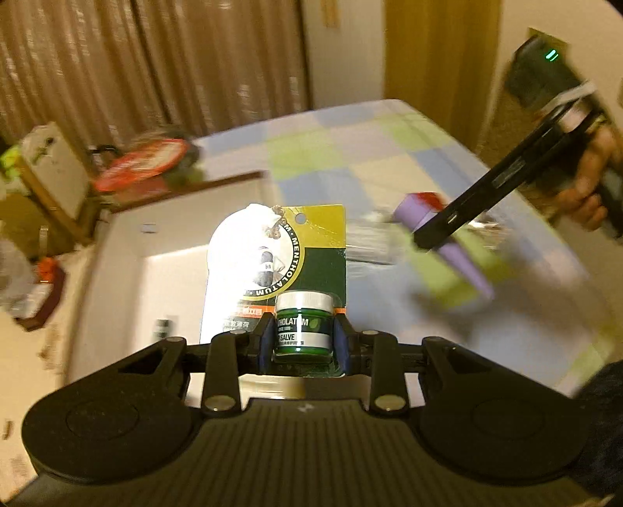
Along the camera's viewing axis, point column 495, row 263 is 0.357 metres out.
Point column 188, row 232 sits 0.404 metres from the camera.
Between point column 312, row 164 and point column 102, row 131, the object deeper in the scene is point column 102, row 131.
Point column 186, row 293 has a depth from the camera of 0.382 metres.
